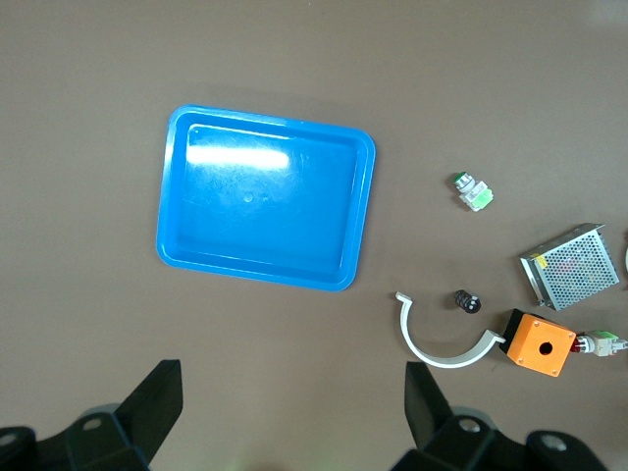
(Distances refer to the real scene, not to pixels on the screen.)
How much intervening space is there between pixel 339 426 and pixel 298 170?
462mm

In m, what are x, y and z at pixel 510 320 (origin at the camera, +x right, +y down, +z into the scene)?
(0.334, 0.139, 0.652)

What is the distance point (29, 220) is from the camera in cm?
65.0

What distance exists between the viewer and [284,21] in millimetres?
603

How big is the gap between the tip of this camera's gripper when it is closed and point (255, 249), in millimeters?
496

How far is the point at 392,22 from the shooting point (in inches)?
23.63

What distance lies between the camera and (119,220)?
2.124 feet

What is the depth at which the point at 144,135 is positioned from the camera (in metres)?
0.629

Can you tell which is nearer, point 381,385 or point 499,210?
point 499,210

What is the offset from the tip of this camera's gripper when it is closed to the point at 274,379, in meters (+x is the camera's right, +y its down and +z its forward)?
(-0.066, 0.187, 0.513)

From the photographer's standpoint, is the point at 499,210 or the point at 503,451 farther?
the point at 499,210

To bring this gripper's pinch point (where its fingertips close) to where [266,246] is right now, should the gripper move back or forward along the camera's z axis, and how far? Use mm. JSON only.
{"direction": "forward", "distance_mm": 484}

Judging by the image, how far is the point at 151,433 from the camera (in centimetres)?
12.4

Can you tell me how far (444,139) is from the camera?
2.038 feet

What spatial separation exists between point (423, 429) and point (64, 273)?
0.719m

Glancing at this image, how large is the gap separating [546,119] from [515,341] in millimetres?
367

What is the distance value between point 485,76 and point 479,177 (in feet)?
0.528

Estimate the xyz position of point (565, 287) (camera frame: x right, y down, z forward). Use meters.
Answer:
(0.402, 0.078, 0.611)

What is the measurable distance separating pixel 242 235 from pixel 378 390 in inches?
14.28

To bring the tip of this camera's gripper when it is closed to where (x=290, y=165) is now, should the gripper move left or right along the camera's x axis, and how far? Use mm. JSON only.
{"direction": "left", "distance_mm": 33}

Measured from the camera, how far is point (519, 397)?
0.672 meters

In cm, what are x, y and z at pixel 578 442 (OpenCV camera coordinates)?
(6.7, 5.2, 9.7)

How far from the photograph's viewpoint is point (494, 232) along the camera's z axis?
63.8 centimetres

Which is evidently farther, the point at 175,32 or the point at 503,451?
the point at 175,32

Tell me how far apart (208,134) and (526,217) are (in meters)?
0.547
